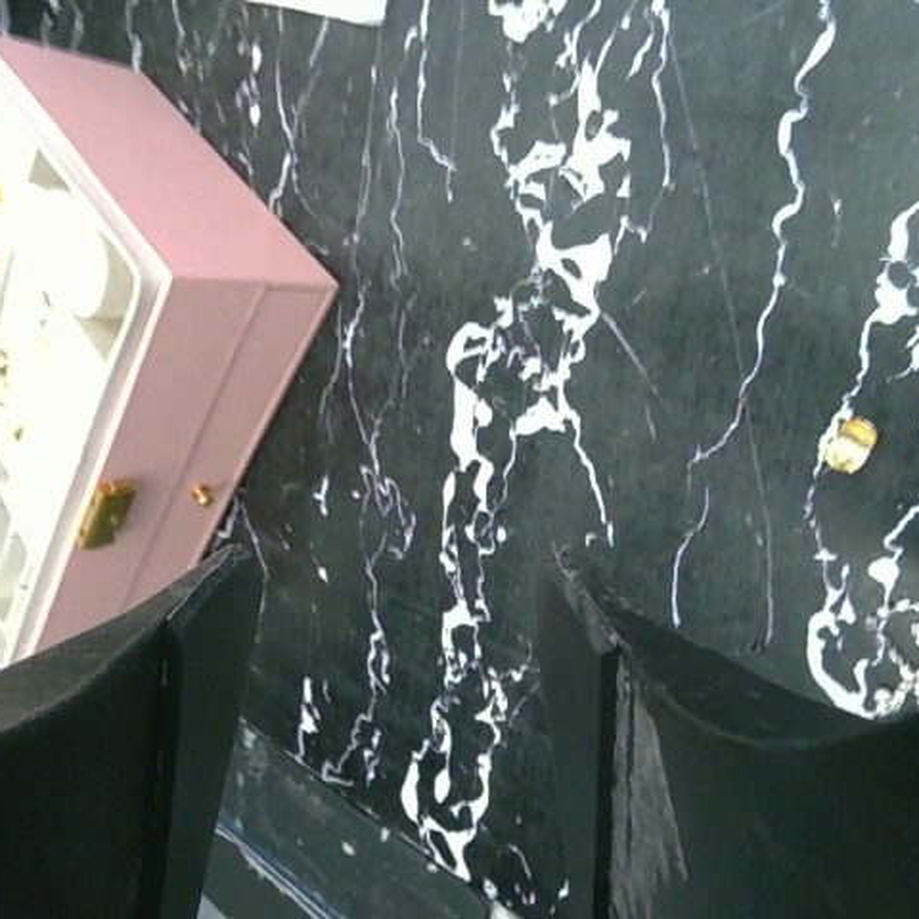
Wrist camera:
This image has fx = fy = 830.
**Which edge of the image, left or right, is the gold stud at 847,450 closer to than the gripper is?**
right

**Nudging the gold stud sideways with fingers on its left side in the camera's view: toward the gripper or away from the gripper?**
away from the gripper

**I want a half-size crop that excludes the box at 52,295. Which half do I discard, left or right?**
left

